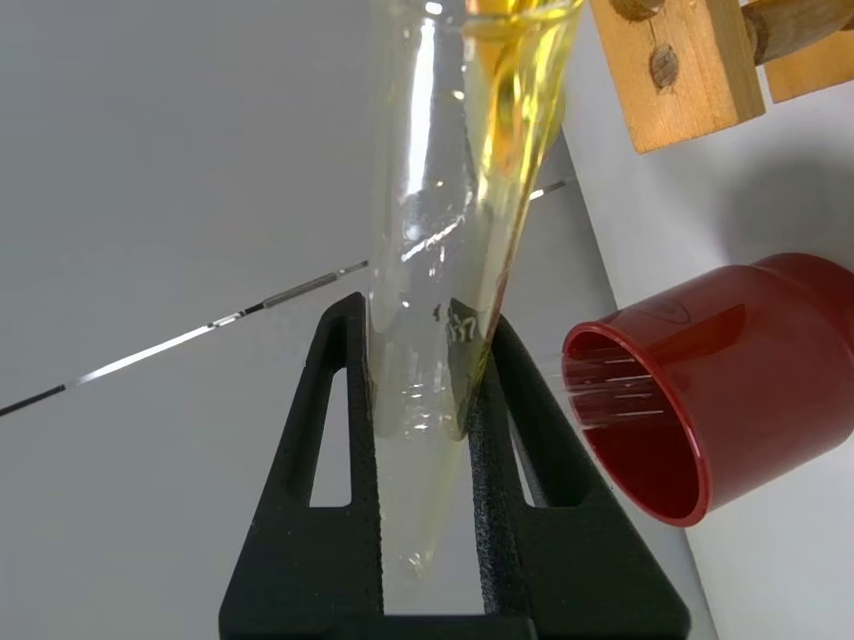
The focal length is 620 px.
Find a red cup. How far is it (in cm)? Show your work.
Position in the image: (730, 375)
Edges: (687, 282), (789, 469)
Size in the image = sqrt((789 - 687)**2 + (469 - 282)**2) = 213 px
Actual size ~ 7.3 cm
Depth = focal length * actual size / size in the image = 620 * 7.3 / 213 = 21.2 cm
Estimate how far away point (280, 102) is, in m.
0.340
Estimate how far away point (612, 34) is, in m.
0.158
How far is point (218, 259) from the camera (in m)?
0.345
